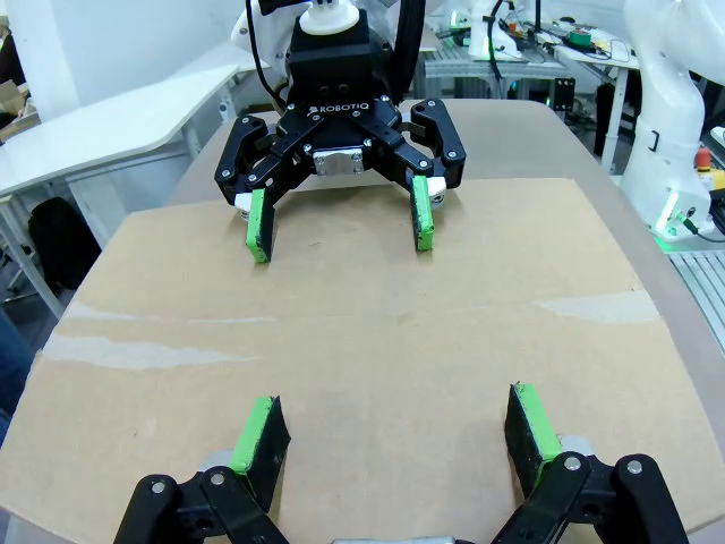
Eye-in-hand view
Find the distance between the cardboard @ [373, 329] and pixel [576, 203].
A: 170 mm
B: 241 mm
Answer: A
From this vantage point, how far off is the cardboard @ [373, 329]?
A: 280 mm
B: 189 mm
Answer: B
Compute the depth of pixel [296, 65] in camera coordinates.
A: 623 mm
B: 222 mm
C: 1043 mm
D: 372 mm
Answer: B
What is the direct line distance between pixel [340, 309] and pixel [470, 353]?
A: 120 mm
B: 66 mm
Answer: B
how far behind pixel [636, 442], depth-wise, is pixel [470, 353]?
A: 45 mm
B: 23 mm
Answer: A
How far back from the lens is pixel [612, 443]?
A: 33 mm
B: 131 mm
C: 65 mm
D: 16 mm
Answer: B
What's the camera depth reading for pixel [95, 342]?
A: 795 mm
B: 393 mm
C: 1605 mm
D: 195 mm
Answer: D
